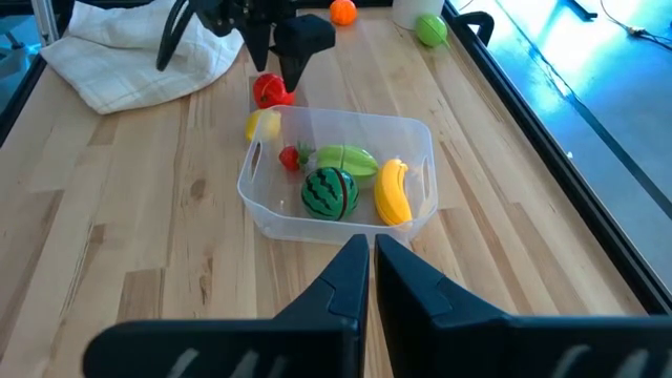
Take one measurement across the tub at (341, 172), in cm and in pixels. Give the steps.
Physical size ≈ 16.4 cm
Opposite edges: (333, 243), (345, 111)
Apparent size = sqrt((345 - 333)^2 + (243 - 111)^2) = 133 px
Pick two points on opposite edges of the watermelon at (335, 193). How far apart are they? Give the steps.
Physical size ≈ 6.5 cm
Opposite edges: (301, 193), (358, 193)
Apparent size = 358 - 301 = 57 px
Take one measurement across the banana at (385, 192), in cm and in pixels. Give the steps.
Physical size ≈ 3.5 cm
Opposite edges: (374, 193), (405, 191)
Apparent size = sqrt((405 - 374)^2 + (193 - 191)^2) = 31 px
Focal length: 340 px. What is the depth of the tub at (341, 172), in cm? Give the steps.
Depth = focal length * physical size / apparent size = 340 * 16.4 / 133 = 41.9 cm
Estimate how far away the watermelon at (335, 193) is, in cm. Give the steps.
Depth = focal length * physical size / apparent size = 340 * 6.5 / 57 = 38.8 cm
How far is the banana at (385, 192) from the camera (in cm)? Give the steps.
Depth = focal length * physical size / apparent size = 340 * 3.5 / 31 = 38.4 cm
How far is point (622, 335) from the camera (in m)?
0.04
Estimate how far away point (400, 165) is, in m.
0.41
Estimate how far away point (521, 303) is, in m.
0.36
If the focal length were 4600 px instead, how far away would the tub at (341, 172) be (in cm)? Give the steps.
Depth = focal length * physical size / apparent size = 4600 * 16.4 / 133 = 567.2 cm
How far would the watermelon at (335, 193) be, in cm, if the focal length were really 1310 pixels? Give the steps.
Depth = focal length * physical size / apparent size = 1310 * 6.5 / 57 = 149.4 cm
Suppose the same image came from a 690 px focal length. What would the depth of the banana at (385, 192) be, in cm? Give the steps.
Depth = focal length * physical size / apparent size = 690 * 3.5 / 31 = 77.9 cm
